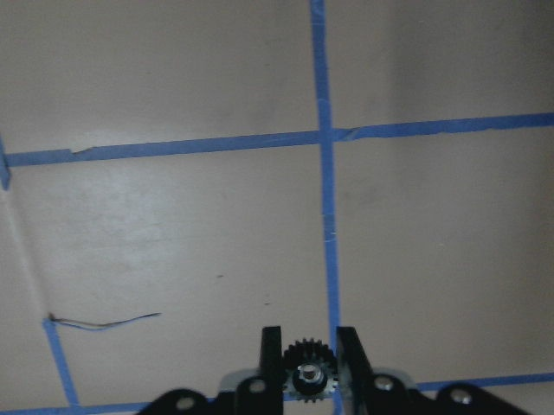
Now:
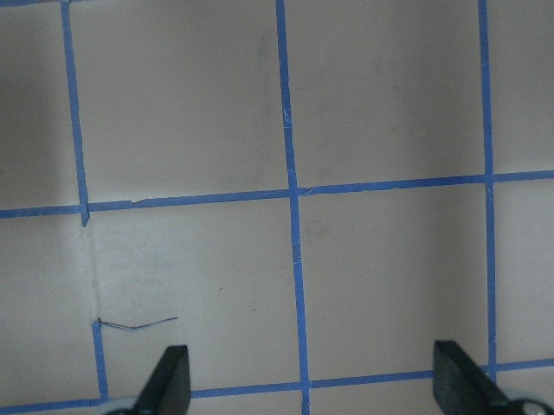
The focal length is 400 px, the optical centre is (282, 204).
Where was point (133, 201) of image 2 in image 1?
[74, 151]
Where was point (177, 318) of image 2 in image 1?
[160, 314]
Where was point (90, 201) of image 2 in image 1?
[8, 150]
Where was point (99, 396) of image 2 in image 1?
[67, 405]
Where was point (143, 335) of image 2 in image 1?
[114, 334]
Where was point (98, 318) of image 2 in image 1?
[49, 314]
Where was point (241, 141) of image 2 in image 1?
[241, 50]
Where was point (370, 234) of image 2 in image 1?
[441, 199]
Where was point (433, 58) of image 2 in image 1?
out of view
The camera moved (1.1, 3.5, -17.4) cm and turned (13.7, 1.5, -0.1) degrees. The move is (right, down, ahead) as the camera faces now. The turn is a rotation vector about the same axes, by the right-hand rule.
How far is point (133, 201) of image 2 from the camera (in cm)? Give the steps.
In image 1: (74, 151)
Lens distortion: small
Without the rotation = (74, 151) rotated by (-13.7, -1.5, 0.1) degrees = (61, 247)
Disparity in x = 61 - 133 = -72 px
Pixels from centre = 61 - 282 = -221 px
Depth = (focal length * move right - pixels from centre * move ahead) / disparity = (400 * 1.1 - (-221) * (-17.4)) / (-72) = (440 - 3845.4) / (-72) = -3405.4 / (-72) = 47.3 cm
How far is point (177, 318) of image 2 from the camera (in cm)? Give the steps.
In image 1: (160, 314)
Lens distortion: small
Without the rotation = (160, 314) rotated by (-13.7, -1.5, 0.1) degrees = (135, 428)
Disparity in y = 428 - 318 = 110 px
Pixels from centre = 428 - 204 = 224 px
Depth = (focal length * move down - pixels from centre * move ahead) / disparity = (400 * 3.5 - 224 * (-17.4)) / 110 = (1400 - (-3897.6)) / 110 = 5297.6 / 110 = 48.2 cm
